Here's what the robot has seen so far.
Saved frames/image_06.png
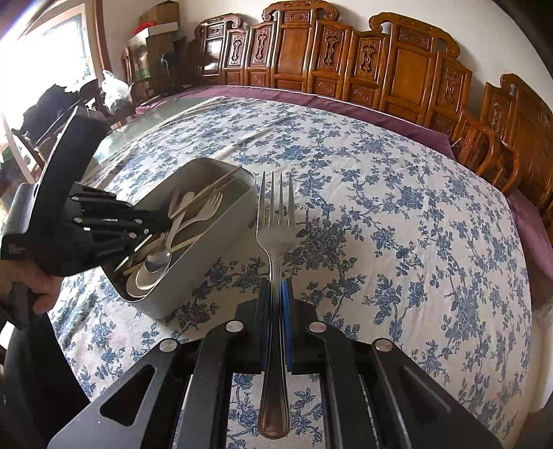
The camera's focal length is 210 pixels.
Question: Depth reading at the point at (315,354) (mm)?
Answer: That's 68 millimeters.

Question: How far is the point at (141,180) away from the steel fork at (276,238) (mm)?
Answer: Roughly 356 millimeters.

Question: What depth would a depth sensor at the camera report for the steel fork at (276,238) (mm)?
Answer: Approximately 146 millimeters.

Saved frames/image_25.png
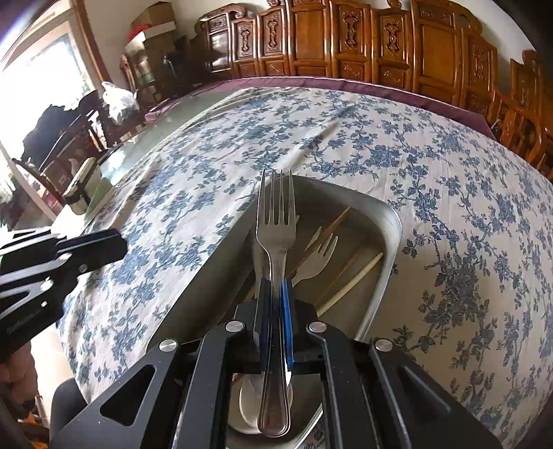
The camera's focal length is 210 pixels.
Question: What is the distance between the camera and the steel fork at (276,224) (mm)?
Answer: Somewhere near 150 millimeters.

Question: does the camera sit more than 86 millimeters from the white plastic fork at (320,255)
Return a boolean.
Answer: True

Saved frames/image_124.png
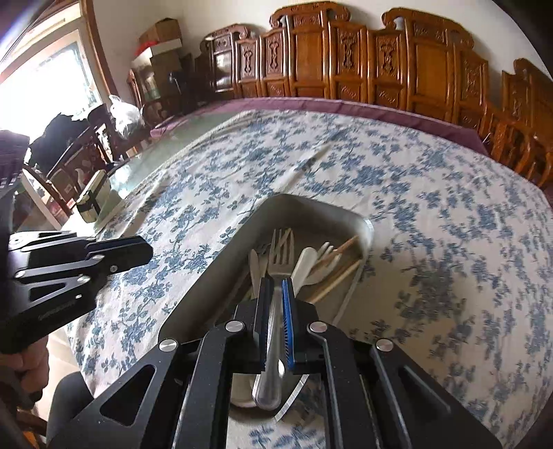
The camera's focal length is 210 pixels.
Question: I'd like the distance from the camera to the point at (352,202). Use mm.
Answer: Approximately 287 millimeters.

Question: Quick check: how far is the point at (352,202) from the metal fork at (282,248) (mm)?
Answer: Around 125 millimeters.

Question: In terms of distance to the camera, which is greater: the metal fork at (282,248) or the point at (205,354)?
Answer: the metal fork at (282,248)

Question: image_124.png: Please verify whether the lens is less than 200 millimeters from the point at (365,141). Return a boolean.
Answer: False

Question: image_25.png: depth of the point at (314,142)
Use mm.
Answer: The camera is 312 millimeters from the point at (314,142).

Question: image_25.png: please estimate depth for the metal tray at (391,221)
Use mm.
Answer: I'd say 153 millimeters.

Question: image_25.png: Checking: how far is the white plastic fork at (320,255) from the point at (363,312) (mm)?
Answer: Roughly 64 millimeters in a straight line.

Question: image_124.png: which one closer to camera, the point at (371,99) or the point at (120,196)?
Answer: Closer: the point at (120,196)

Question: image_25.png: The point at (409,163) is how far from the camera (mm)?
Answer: About 255 millimeters.

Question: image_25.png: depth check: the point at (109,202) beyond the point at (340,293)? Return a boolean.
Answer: True

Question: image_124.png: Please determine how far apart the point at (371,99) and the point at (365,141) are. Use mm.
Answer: Roughly 794 millimeters.

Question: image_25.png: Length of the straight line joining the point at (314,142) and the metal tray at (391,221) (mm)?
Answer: It's about 211 millimeters.

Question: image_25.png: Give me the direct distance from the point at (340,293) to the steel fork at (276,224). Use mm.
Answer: Roughly 81 millimeters.

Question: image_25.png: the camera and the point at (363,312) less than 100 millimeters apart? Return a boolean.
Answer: False

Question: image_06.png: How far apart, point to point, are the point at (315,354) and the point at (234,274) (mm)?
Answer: roughly 175 millimeters

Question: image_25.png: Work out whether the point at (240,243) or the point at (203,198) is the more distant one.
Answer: I think the point at (203,198).

